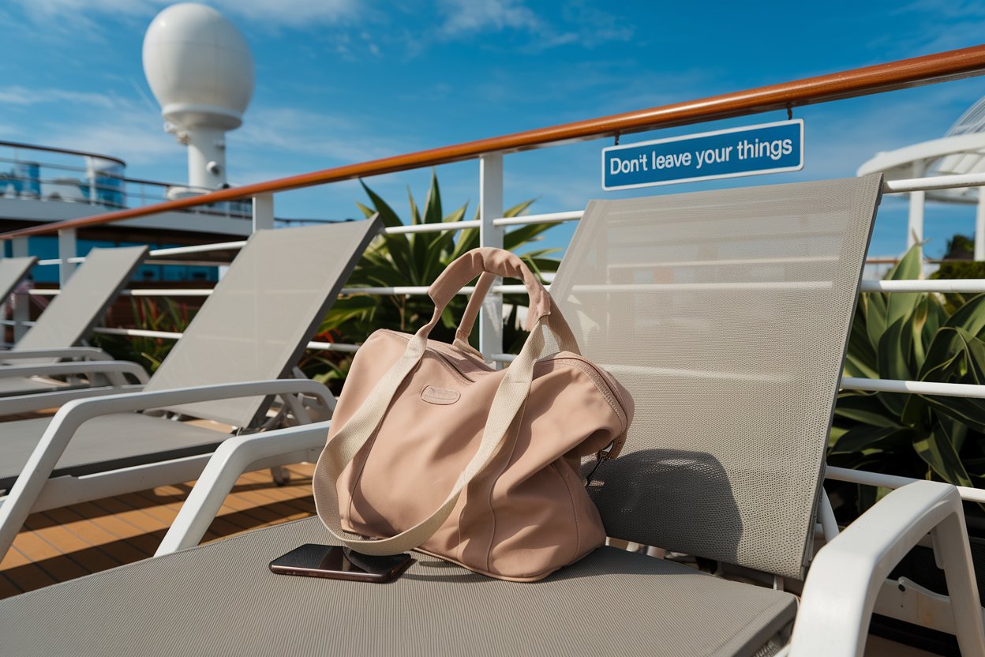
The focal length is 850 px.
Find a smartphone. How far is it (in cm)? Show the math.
Pixel: (340, 564)
Endpoints: (271, 561), (412, 562)
Apparent span = sqrt((412 - 271)^2 + (562 - 561)^2) = 141 px
Physical span: about 16.2 cm
Depth = focal length * physical span / apparent span = 850 * 16.2 / 141 = 97.7 cm
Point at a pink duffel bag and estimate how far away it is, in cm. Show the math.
Pixel: (470, 441)
Endpoints: (325, 523), (600, 369)
Apparent span = sqrt((600 - 325)^2 + (523 - 369)^2) = 315 px
Physical span: about 36.7 cm
Depth = focal length * physical span / apparent span = 850 * 36.7 / 315 = 99.0 cm
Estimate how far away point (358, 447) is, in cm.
103.6
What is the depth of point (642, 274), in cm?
127.5
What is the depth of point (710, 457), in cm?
106.8
